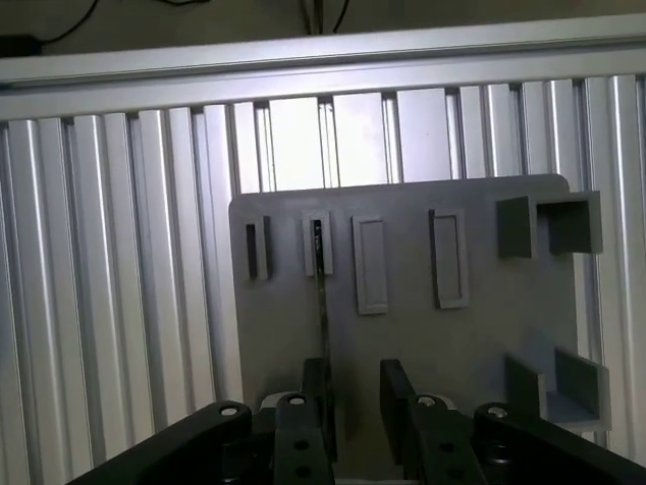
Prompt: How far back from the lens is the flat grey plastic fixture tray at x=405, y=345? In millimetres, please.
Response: Around 240 mm.

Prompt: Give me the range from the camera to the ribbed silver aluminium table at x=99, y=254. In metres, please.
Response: 0.25 m.

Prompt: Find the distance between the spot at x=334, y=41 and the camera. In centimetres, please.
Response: It's about 25 cm away.

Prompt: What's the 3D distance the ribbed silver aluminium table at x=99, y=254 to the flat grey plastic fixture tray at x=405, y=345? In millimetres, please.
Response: Around 196 mm, point to point.

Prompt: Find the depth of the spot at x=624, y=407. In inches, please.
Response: The spot at x=624, y=407 sits about 10 in away.

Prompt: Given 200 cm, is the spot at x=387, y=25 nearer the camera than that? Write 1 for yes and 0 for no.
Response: 1

